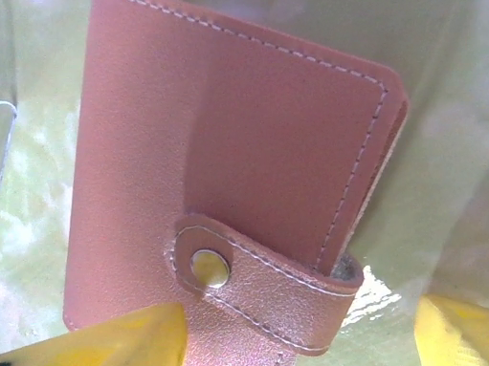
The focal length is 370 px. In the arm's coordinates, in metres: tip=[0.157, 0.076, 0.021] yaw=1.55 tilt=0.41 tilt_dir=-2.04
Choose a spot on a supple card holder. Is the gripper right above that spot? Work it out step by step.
Supple card holder: pixel (236, 139)
Spot straight below the gripper: (300, 316)
Gap right in the image: about -0.010 m
Gap up in the image: about 0.046 m
Image right, in the arm's axes = (cos(yaw), sin(yaw)) = (cos(1.55), sin(1.55)) = (0.021, 1.000)
Image up, in the arm's axes = (-sin(yaw), cos(yaw)) = (-1.000, 0.021)
Move = gap right * image right + gap up * image up = -0.010 * (0.021, 1.000) + 0.046 * (-1.000, 0.021) = (-0.046, -0.009) m
New position = tip + move = (0.157, 0.076) + (-0.046, -0.009) = (0.111, 0.067) m
Length of the move = sqrt((-0.046)^2 + (-0.009)^2) = 0.047 m
Lined up (within 0.02 m)? 0.047 >= 0.02, so no
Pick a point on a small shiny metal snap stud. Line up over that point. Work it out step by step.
Small shiny metal snap stud: pixel (209, 266)
Spot straight below the gripper: (300, 316)
Gap right in the image: about -0.017 m
Gap up in the image: about 0.017 m
Image right, in the arm's axes = (cos(yaw), sin(yaw)) = (cos(1.55), sin(1.55)) = (0.021, 1.000)
Image up, in the arm's axes = (-sin(yaw), cos(yaw)) = (-1.000, 0.021)
Move = gap right * image right + gap up * image up = -0.017 * (0.021, 1.000) + 0.017 * (-1.000, 0.021) = (-0.017, -0.017) m
New position = tip + move = (0.157, 0.076) + (-0.017, -0.017) = (0.140, 0.059) m
Length of the move = sqrt((-0.017)^2 + (-0.017)^2) = 0.024 m
Lined up before moving (within 0.02 m)? 0.024 >= 0.02, so no
